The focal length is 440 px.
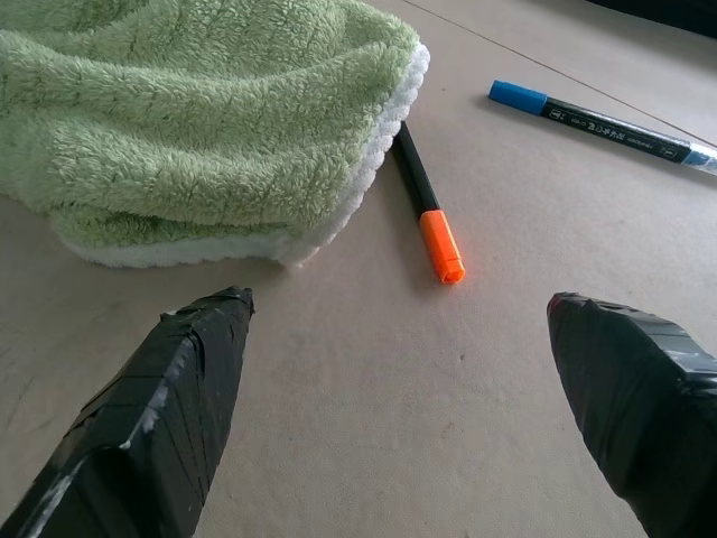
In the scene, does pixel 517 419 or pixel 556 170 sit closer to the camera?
pixel 517 419

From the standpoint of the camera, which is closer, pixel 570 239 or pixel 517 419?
pixel 517 419

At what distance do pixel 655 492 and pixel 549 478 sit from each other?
72 mm

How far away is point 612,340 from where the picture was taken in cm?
7.5

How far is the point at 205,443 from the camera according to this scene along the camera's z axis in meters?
0.072

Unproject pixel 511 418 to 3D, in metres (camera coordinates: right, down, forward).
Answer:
(0.050, 0.047, 0.139)

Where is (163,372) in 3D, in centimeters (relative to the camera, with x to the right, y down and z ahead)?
(-2.8, 1.5, 6.3)

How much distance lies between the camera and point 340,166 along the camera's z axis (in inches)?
5.64

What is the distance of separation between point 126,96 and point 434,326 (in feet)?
0.416

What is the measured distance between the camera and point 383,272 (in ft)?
0.547

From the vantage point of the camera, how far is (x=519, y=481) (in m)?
0.128

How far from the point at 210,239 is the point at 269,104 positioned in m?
0.050

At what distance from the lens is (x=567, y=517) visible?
123 mm

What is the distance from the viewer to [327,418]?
0.442 ft

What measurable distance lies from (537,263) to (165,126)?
145mm

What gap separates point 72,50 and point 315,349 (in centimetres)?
13.2

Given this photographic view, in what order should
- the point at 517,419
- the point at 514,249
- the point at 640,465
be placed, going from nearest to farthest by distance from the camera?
1. the point at 640,465
2. the point at 517,419
3. the point at 514,249

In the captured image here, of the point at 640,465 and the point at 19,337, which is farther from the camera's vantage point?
the point at 19,337

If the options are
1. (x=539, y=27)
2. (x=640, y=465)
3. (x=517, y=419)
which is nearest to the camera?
(x=640, y=465)

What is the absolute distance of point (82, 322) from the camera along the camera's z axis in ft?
0.472

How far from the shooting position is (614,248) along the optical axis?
18.2cm

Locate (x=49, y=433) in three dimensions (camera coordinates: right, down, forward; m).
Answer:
(-0.088, 0.048, 0.126)

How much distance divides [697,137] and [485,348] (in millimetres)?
185
